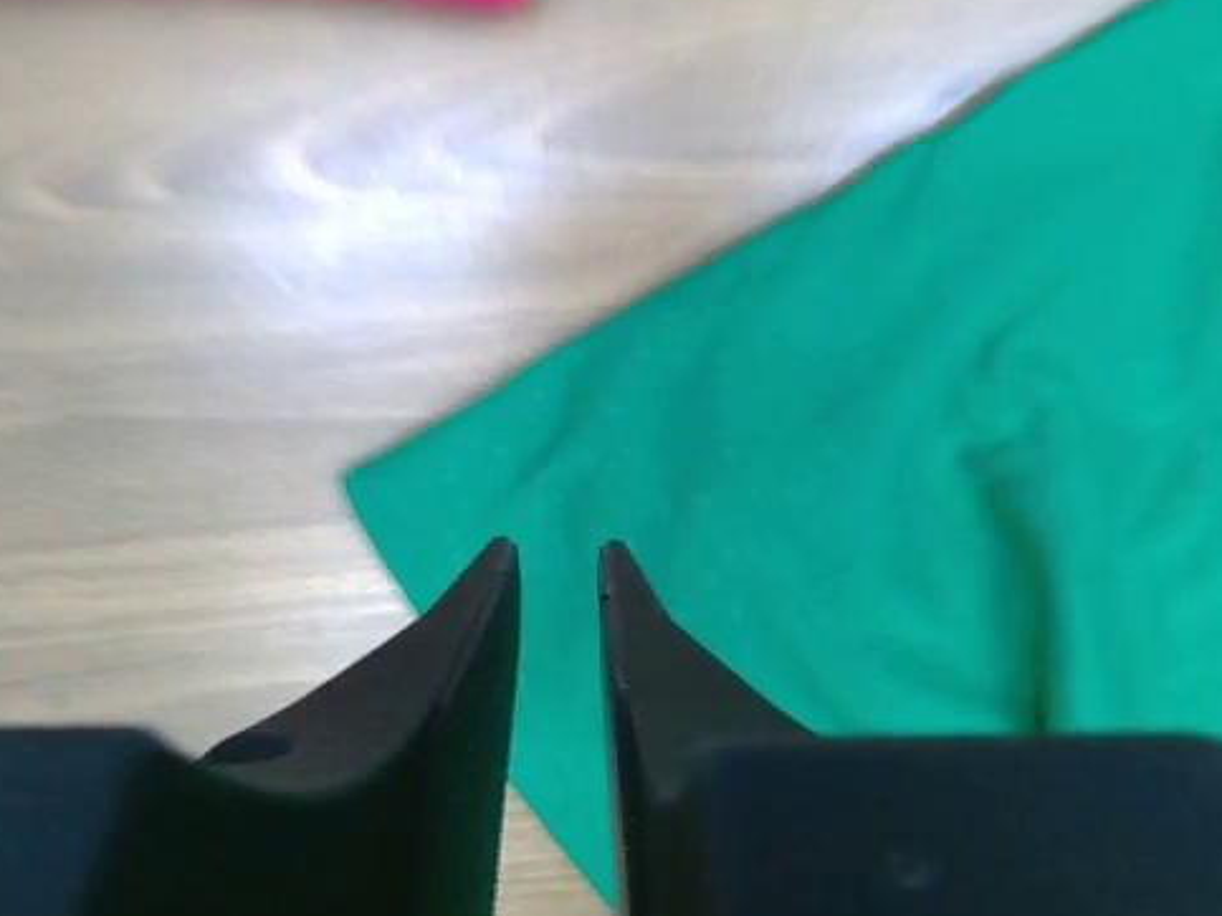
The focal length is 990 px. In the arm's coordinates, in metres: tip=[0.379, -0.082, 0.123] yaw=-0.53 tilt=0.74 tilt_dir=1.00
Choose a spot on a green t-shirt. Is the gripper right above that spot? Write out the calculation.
Green t-shirt: at (1013, 441)
Where the gripper would land: (557, 460)
Error right in the image ≈ 0.115 m
Error up in the image ≈ 0.004 m
Image right, in the arm's axes = (cos(yaw), sin(yaw)) = (cos(-0.53), sin(-0.53)) = (0.863, -0.506)
Image up, in the arm's axes = (-sin(yaw), cos(yaw)) = (0.506, 0.863)
Move = error right × image right + error up × image up = 0.115 × (0.863, -0.506) + 0.004 × (0.506, 0.863) = (0.101, -0.055) m
Target = tip + move = (0.379, -0.082) + (0.101, -0.055) = (0.480, -0.137) m
Length of the move = √(0.101² + (-0.055)²) = 0.115 m
Lined up (within 0.02 m)? 0.115 ≥ 0.02, so no
